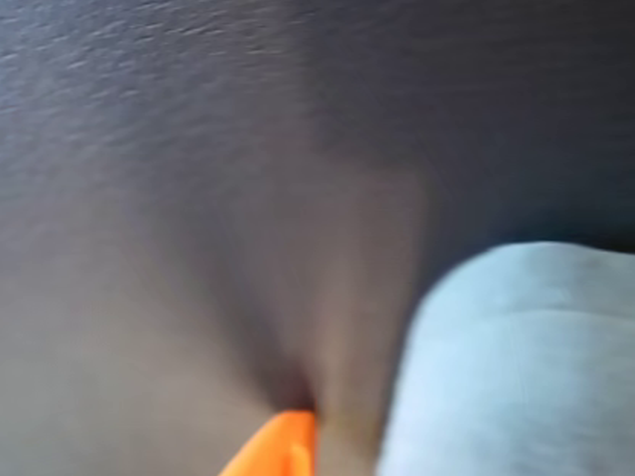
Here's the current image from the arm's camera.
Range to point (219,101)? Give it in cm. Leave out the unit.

9.2

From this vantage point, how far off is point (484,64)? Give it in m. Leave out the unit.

0.082

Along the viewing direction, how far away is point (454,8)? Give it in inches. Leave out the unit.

3.2

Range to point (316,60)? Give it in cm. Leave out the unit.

8.6

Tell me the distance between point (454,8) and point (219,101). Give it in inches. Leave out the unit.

2.1

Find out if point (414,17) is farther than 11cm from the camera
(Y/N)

N

